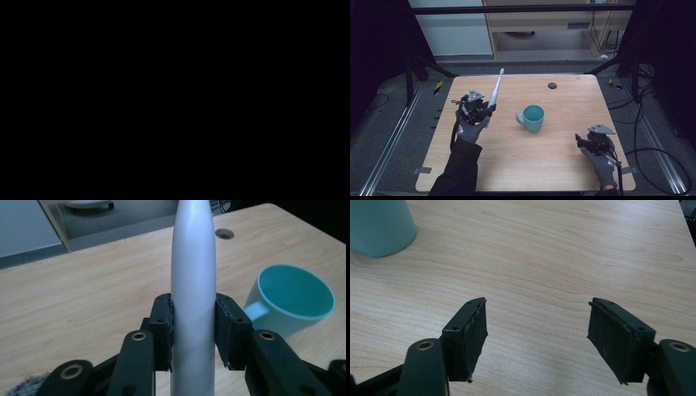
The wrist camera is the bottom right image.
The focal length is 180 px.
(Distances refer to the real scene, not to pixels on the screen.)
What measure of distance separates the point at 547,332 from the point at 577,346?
27mm

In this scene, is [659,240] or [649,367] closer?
[649,367]

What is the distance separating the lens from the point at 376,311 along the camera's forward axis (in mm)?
148

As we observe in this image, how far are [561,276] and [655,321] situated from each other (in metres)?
0.093

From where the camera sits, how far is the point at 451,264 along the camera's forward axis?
18.3 cm

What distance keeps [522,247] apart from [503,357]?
0.407 ft

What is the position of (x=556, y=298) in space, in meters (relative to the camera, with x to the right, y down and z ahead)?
(0.032, 0.000, 0.165)

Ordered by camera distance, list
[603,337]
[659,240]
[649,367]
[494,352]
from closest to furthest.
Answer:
[649,367]
[603,337]
[494,352]
[659,240]

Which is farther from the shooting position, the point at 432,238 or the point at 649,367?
the point at 432,238

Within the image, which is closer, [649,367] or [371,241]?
[649,367]

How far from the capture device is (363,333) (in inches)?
5.42

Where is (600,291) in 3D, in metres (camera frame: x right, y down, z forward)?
(0.077, -0.006, 0.172)

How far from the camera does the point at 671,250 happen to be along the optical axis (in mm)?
213

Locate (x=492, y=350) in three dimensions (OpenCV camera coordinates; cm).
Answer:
(-2.3, 4.0, 13.5)

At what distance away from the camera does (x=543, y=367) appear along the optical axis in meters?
0.130

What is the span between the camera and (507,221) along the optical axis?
22.8 cm

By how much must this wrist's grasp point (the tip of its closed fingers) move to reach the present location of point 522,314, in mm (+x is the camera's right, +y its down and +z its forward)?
(-9, 6, 42)

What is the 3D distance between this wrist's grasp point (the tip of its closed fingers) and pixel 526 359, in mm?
43

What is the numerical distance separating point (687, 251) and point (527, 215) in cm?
20.2

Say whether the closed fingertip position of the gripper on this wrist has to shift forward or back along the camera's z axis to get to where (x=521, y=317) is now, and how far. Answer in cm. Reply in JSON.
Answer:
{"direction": "forward", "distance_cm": 4.0}

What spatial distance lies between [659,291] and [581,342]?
0.105 meters

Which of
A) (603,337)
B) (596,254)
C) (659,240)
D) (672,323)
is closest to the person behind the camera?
(603,337)

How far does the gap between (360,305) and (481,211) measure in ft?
0.560

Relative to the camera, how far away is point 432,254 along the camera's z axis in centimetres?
18.8

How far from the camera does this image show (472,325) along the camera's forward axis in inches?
3.07

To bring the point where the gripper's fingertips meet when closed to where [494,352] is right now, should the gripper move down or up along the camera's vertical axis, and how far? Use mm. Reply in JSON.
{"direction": "down", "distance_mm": 33}

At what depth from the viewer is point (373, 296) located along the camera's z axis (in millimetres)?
156
